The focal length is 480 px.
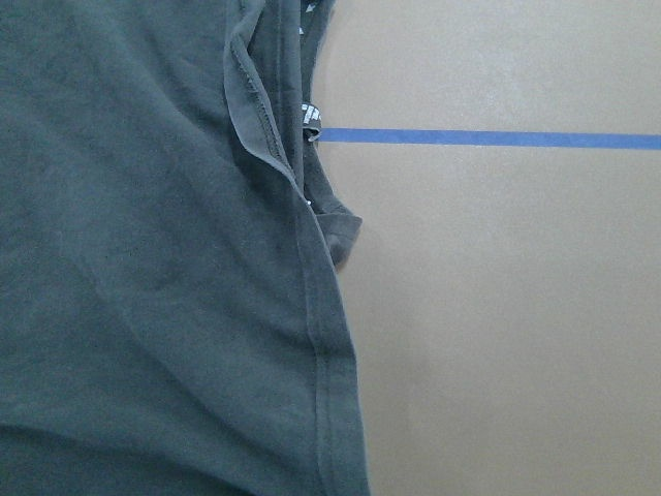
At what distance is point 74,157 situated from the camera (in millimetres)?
309

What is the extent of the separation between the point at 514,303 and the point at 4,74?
1.193 feet

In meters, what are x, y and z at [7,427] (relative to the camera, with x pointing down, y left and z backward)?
(0.098, 0.176, -0.259)

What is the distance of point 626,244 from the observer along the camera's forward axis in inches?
10.79

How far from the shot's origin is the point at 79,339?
0.275 meters

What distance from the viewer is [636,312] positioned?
0.262 metres

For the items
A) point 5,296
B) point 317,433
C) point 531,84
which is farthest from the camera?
point 531,84

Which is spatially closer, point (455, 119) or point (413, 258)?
point (413, 258)

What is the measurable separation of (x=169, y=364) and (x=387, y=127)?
19.6cm

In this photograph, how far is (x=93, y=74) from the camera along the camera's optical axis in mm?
327

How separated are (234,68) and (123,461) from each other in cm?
23.9

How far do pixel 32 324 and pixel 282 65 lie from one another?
8.72 inches

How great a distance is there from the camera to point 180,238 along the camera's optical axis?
0.932 ft

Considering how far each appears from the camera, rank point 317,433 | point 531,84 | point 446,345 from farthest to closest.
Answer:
point 531,84 > point 446,345 > point 317,433

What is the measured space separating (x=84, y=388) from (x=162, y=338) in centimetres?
5.2

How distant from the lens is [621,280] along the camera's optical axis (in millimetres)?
268

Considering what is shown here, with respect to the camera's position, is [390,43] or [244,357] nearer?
[244,357]

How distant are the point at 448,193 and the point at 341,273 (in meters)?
0.082

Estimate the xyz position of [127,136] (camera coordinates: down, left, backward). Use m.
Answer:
(-0.071, 0.133, -0.310)

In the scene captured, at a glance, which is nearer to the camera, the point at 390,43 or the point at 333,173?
the point at 333,173

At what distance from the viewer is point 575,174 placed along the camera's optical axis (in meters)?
0.290

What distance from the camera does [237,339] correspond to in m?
0.265

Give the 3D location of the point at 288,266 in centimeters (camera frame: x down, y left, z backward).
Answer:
(1.1, 2.4, -26.5)
